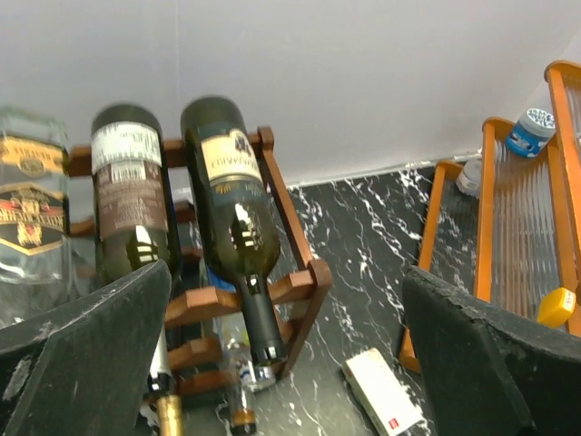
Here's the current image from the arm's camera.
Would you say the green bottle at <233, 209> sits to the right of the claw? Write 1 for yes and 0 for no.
0
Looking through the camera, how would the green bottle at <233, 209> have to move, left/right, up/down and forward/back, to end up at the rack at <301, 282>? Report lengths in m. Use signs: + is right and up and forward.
+0.06, -0.07, +0.00
